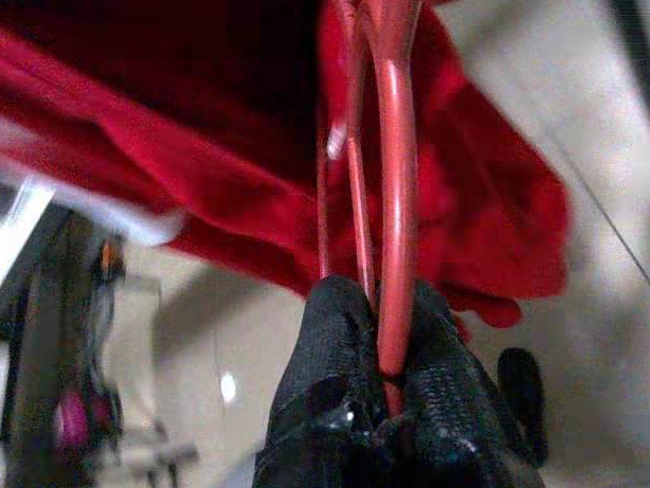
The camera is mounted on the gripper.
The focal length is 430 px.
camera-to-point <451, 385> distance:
6.1 centimetres.
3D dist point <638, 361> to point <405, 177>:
74.7 centimetres.
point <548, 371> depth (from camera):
70.2 centimetres.
